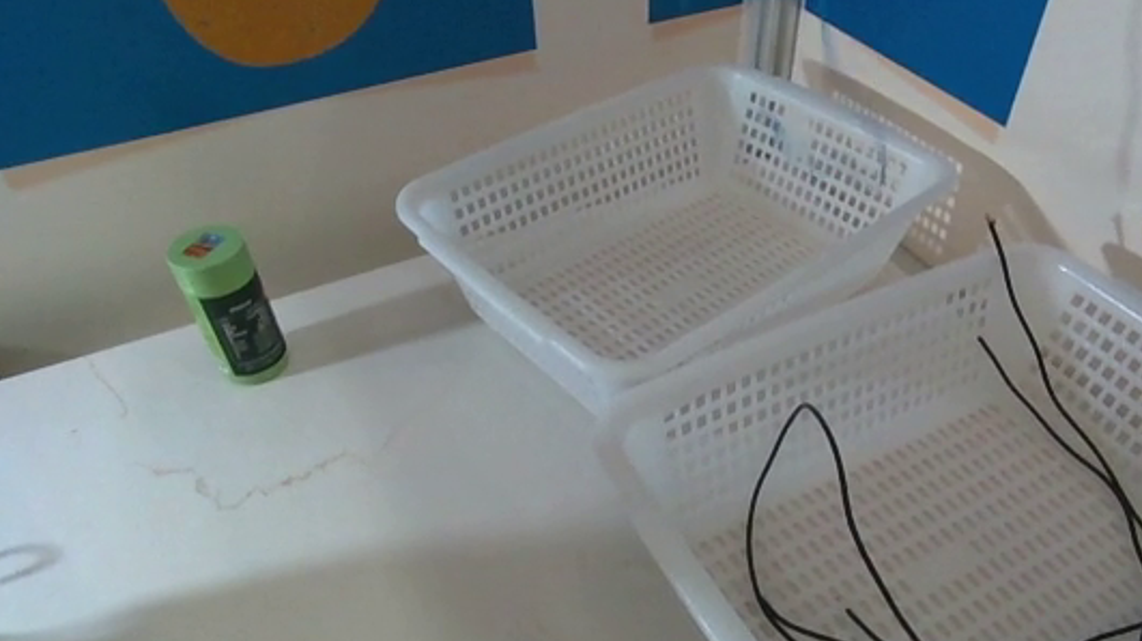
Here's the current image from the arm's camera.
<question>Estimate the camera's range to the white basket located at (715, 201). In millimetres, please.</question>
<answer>766 millimetres.</answer>
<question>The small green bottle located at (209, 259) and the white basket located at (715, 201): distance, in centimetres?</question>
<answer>42.4 centimetres.</answer>
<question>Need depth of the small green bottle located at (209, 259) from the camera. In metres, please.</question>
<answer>0.546 metres.</answer>
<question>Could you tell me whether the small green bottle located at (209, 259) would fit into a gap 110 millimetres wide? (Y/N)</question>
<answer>Y.</answer>
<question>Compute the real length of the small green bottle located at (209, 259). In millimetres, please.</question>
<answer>114 millimetres.</answer>
